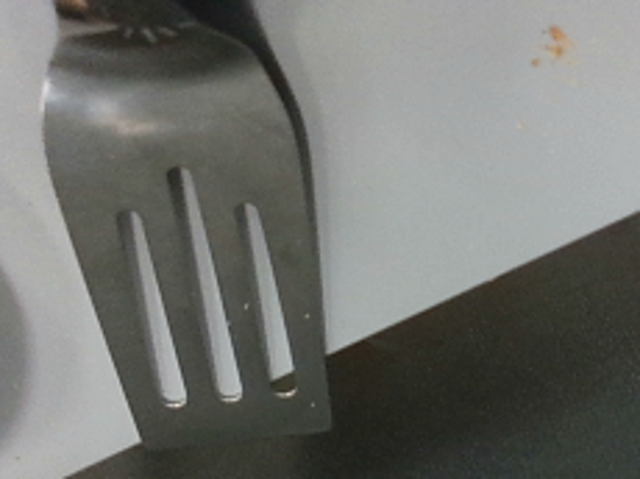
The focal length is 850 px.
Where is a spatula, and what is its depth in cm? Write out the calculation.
Location: (173, 140)
Opposite edges: (70, 230), (310, 197)
Size in the image = sqrt((310 - 70)^2 + (230 - 197)^2) = 242 px
Actual size: about 4.3 cm
Distance from the camera = focal length * actual size / size in the image = 850 * 4.3 / 242 = 15.1 cm
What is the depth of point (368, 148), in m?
0.153
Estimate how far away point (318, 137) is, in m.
0.150
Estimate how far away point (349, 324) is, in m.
0.175
